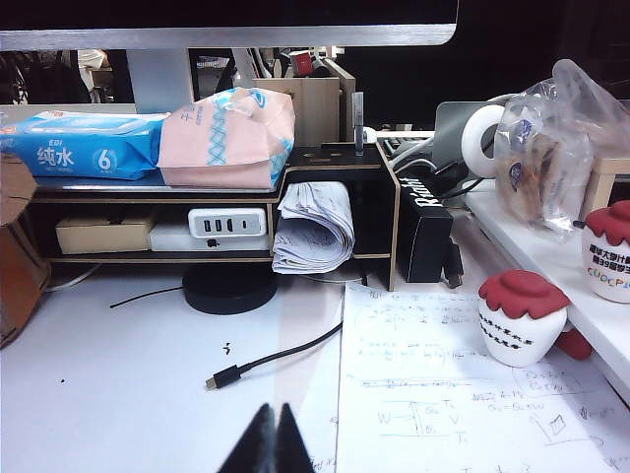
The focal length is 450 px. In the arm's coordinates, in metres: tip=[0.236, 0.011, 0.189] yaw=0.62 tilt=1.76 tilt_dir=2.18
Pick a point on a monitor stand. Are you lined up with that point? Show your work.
Monitor stand: pixel (228, 290)
Going straight down, the gripper lands: below the picture
Error right in the picture ≈ -0.090 m
Error up in the picture ≈ 0.325 m
Picture right, in the arm's axes = (cos(yaw), sin(yaw)) = (cos(0.62), sin(0.62)) = (0.814, 0.581)
Picture up, in the arm's axes = (-sin(yaw), cos(yaw)) = (-0.581, 0.814)
Move = error right × picture right + error up × picture up = -0.090 × (0.814, 0.581) + 0.325 × (-0.581, 0.814) = (-0.262, 0.212) m
New position = tip + move = (0.236, 0.011) + (-0.262, 0.212) = (-0.026, 0.223) m
Distance to move = √((-0.262)² + 0.212²) = 0.337 m
Lined up (within 0.02 m)? 0.337 ≥ 0.02, so no
